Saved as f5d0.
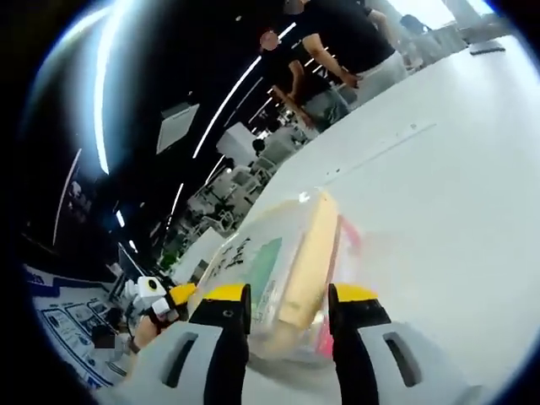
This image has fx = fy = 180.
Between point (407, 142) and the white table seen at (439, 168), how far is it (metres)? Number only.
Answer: 0.118
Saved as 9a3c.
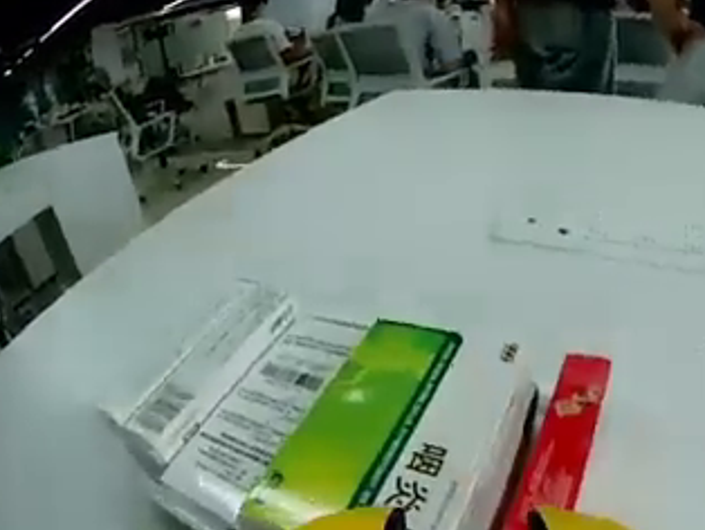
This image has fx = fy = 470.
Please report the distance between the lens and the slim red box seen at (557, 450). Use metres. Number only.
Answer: 0.162
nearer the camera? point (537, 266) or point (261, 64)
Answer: point (537, 266)
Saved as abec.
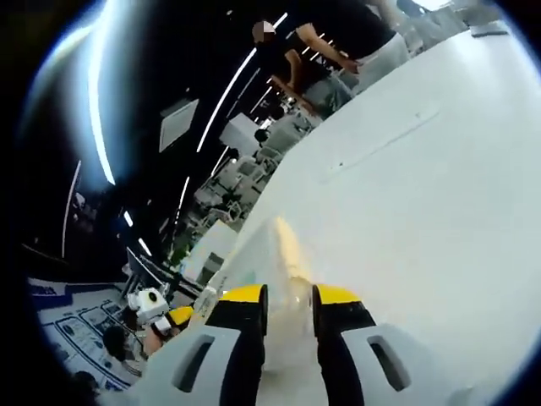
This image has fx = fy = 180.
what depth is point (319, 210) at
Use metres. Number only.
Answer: 0.342
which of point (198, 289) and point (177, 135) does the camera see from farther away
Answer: point (177, 135)
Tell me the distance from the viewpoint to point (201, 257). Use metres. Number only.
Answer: 1.856
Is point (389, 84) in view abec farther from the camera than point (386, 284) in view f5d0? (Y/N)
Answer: Y
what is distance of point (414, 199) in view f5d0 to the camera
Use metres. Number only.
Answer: 0.177
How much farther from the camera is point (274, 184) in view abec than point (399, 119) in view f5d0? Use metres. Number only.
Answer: 0.450
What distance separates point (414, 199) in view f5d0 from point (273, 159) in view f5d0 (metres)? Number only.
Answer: 2.469
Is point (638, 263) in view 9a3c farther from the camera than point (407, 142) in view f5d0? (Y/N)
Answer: Y
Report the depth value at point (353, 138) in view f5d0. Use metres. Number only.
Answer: 0.479
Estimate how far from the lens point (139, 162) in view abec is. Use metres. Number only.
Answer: 2.475
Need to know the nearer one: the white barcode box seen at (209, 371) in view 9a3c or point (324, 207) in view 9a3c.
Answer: white barcode box seen at (209, 371) in view 9a3c
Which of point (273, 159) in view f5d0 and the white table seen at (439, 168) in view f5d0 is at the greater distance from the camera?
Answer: point (273, 159) in view f5d0
